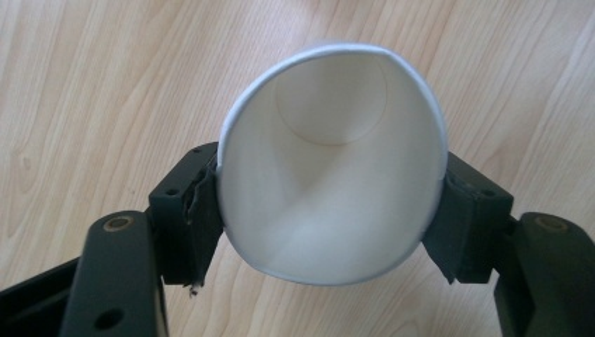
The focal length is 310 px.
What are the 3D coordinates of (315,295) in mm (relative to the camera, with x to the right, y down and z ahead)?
(11, 84, 201)

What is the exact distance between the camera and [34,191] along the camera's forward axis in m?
0.228

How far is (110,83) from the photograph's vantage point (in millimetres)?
210

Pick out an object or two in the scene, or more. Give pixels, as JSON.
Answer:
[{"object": "single white cup", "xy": [334, 164]}]

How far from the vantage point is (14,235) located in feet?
0.768

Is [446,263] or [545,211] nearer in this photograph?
[446,263]

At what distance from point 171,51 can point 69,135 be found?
10.0 centimetres

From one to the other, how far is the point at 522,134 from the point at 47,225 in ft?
1.078

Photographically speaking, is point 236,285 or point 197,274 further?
point 236,285

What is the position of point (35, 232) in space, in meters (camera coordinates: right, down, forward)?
(-0.200, 0.049, 0.231)

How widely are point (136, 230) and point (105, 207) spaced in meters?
0.183

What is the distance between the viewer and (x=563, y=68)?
0.165 m

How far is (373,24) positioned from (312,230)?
136 mm

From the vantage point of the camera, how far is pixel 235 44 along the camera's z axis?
0.194 metres

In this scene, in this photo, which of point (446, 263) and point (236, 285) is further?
point (236, 285)

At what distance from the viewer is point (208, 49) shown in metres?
0.197

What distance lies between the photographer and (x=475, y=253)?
0.242ft

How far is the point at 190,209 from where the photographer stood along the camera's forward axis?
0.241 ft
